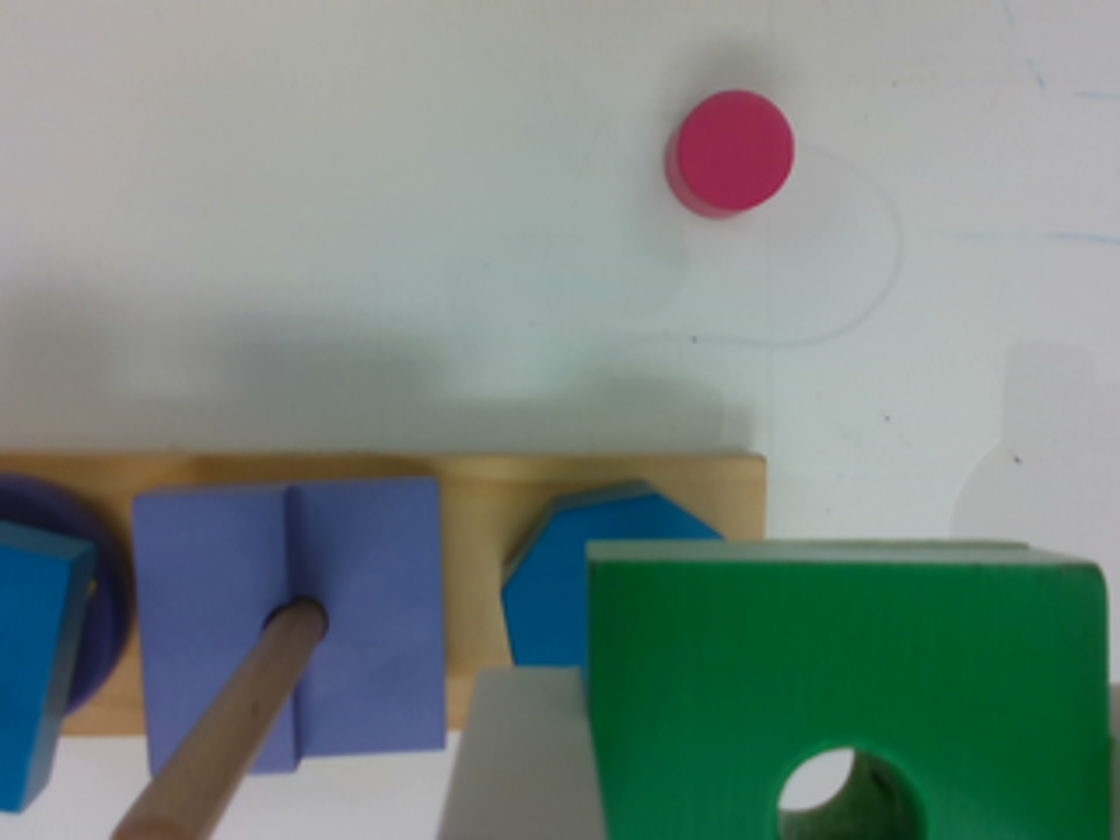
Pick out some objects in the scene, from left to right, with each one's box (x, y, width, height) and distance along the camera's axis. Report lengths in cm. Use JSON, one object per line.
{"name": "blue block", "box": [0, 522, 94, 290], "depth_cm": 26.5}
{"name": "purple round block", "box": [0, 472, 133, 242], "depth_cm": 30.1}
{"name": "wooden peg board", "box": [0, 455, 766, 280], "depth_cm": 33.0}
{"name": "purple square block", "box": [133, 480, 311, 294], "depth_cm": 29.0}
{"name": "blue block", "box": [133, 486, 165, 288], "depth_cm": 29.0}
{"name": "blue block", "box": [287, 480, 161, 276], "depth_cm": 30.2}
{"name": "blue block", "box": [504, 483, 217, 193], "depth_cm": 30.1}
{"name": "red cylinder", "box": [665, 91, 129, 126], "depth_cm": 31.6}

